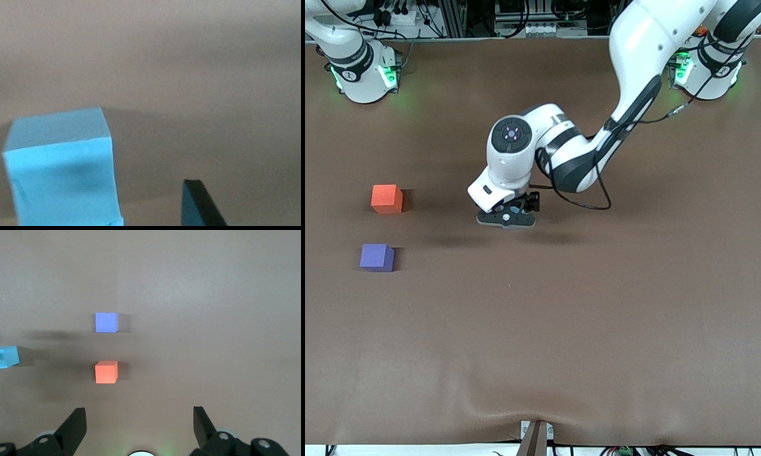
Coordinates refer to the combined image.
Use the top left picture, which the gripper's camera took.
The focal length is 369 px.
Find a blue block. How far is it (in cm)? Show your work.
Pixel: (63, 180)
Endpoints: (10, 188), (114, 170)
Size in the image = √((114 - 10)² + (188 - 170)²) = 106 px
Physical size ≈ 5.5 cm
Distance from the camera = focal length × physical size / size in the image = 369 × 5.5 / 106 = 19.1 cm
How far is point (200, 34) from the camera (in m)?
0.251
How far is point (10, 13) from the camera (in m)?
0.238
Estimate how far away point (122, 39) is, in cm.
24.7
